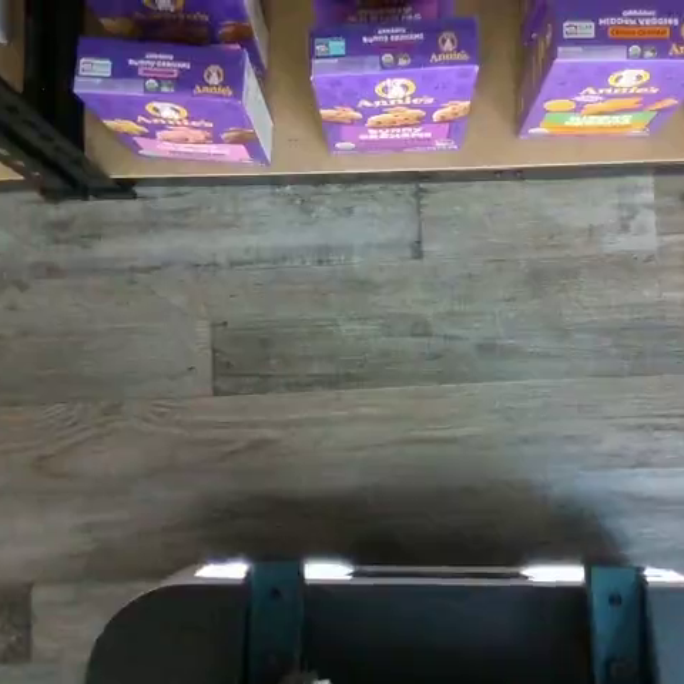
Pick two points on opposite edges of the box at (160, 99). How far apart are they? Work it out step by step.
True size ≈ 17.2 cm
Edge pixels: (77, 94), (266, 106)
Size in pixels = √((266 − 77)² + (106 − 94)²) = 189 px
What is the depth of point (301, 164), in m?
0.909
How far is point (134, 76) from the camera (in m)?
0.706
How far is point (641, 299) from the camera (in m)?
0.959
